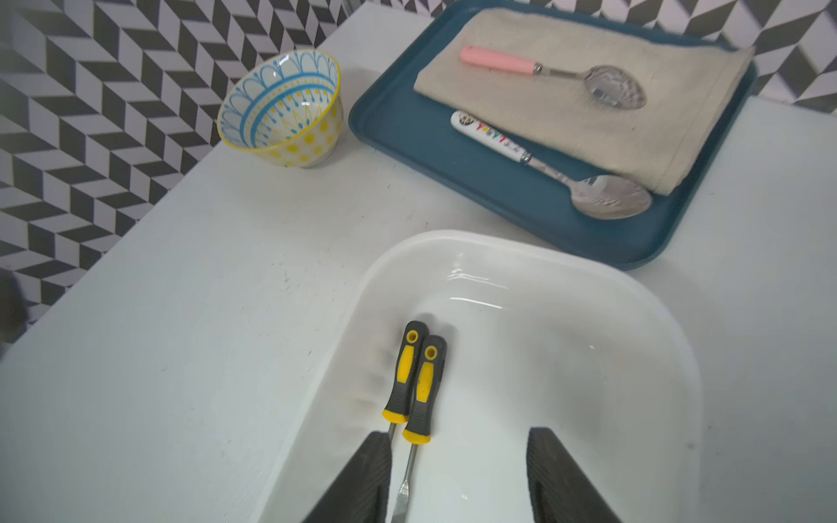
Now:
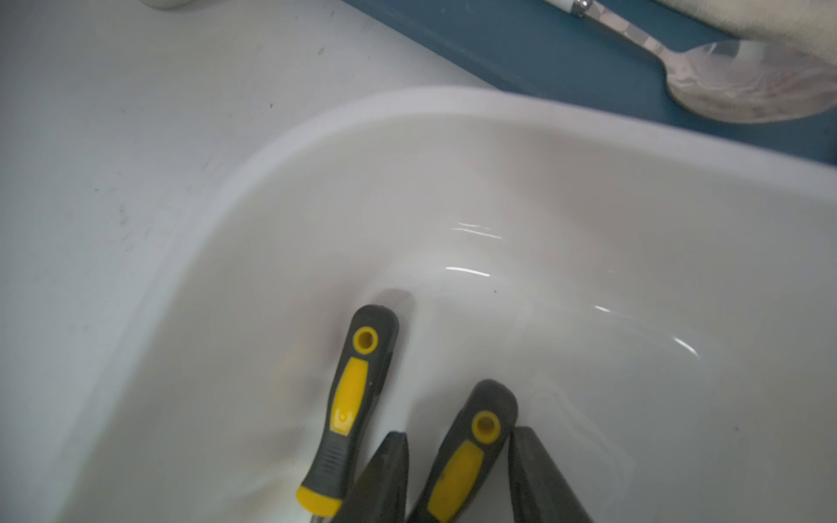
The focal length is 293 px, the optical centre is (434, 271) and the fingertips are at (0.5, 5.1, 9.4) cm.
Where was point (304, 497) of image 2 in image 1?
[386, 414]
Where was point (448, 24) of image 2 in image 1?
[455, 171]
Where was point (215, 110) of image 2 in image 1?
[332, 221]
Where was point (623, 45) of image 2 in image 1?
[548, 178]
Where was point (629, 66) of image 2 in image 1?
[551, 189]
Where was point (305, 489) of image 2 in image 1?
[386, 410]
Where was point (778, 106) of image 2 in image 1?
[622, 211]
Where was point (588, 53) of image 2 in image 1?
[530, 183]
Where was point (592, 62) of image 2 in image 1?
[531, 188]
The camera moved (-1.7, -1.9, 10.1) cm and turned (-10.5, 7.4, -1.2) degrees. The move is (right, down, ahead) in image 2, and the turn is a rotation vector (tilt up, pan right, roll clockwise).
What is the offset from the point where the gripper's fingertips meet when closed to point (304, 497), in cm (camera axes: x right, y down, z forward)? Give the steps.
In image 1: (386, 414)
Lens distortion: small
Without the rotation = (386, 414) rotated by (10.5, -7.4, 1.2) degrees = (348, 354)
Parallax in y = 354 − 497 = -143 px
Pixels from centre = 354 − 271 = 83 px
Depth = (focal length × move down − pixels from centre × move ahead) ÷ parallax = (293 × (-1.9) − 83 × 10.1) ÷ (-143) = (-556.7 − 838.3) ÷ (-143) = -1395 ÷ (-143) = 9.8 cm
Right of the camera ≈ -4.4 cm
Down from the camera ≈ 7.1 cm
From the fingertips = (right, down, depth) − fingertips = (-4.4, 7.1, 9.8) − (0.5, 5.1, 9.4) = (-4.9, 2.0, 0.4) cm
Between the fingers? no
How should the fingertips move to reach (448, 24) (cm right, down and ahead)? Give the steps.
In image 1: (455, 171)
Lens distortion: small
Without the rotation = (455, 171) rotated by (10.5, -7.4, 1.2) degrees = (420, 107)
Parallax in y = 107 − 24 = 83 px
Pixels from centre = 107 − 271 = -164 px
Depth = (focal length × move down − pixels from centre × move ahead) ÷ parallax = (293 × (-1.9) − (-164) × 10.1) ÷ 83 = (-556.7 − (-1656.4)) ÷ 83 = 1099.7 ÷ 83 = 13.2 cm
Right of the camera ≈ 0.6 cm
Down from the camera ≈ -10.4 cm
From the fingertips = (right, down, depth) − fingertips = (0.6, -10.4, 13.2) − (0.5, 5.1, 9.4) = (0.1, -15.5, 3.8) cm
Between the fingers? no
